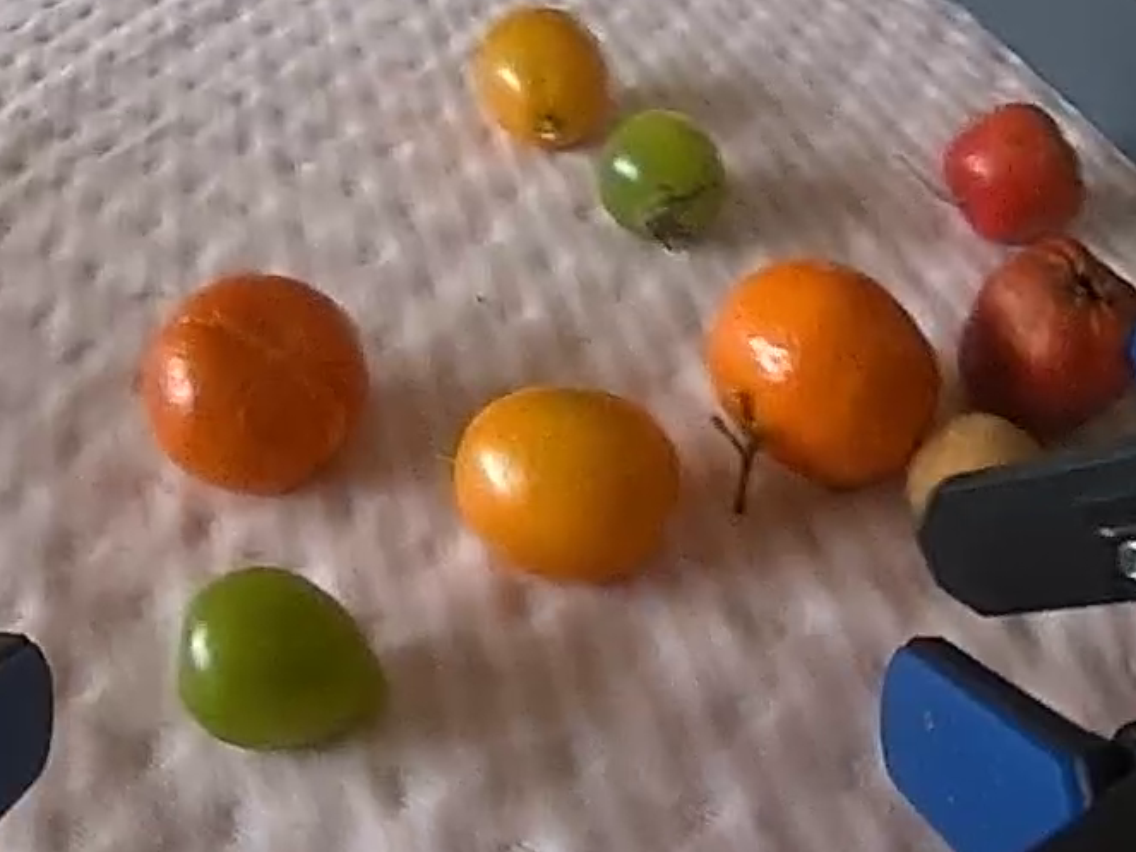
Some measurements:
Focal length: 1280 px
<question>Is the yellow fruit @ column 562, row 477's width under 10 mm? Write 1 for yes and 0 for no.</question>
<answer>0</answer>
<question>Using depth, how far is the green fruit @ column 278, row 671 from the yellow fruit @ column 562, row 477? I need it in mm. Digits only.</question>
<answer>52</answer>
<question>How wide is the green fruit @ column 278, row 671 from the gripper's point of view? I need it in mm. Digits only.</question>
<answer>29</answer>
